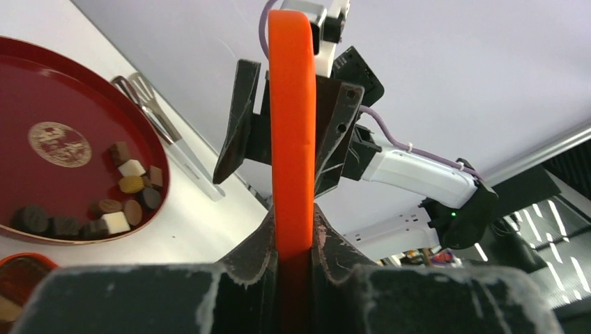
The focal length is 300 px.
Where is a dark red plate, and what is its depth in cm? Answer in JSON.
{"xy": [68, 114], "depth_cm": 42.7}
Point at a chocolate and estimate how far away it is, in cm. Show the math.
Position in the image: (29, 218)
Edge pixels: (28, 232), (34, 204)
Apparent size = sqrt((34 - 28)**2 + (232 - 204)**2) = 29 px
Real size ~ 3.0 cm
Depth = focal length * real size / apparent size = 300 * 3.0 / 29 = 31.0 cm
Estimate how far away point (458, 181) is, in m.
0.45
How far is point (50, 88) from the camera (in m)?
0.43
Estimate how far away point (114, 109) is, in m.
0.51
